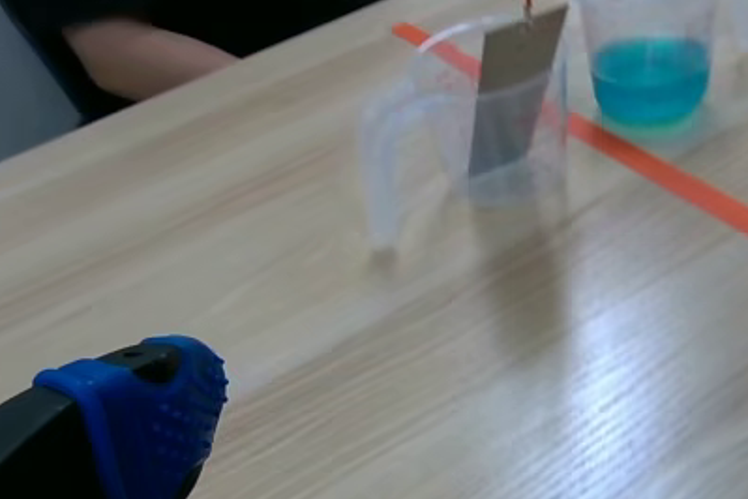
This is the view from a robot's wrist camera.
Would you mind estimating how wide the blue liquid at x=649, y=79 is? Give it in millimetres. Approximately 73 millimetres.
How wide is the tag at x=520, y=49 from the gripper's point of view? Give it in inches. Approximately 1.5 inches.
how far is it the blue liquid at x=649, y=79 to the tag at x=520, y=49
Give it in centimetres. Approximately 11.3 centimetres.
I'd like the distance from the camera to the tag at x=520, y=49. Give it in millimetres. Approximately 400 millimetres.
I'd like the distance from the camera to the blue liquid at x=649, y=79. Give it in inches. Approximately 18.5 inches.
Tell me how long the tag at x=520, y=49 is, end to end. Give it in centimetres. Approximately 8.5 centimetres.
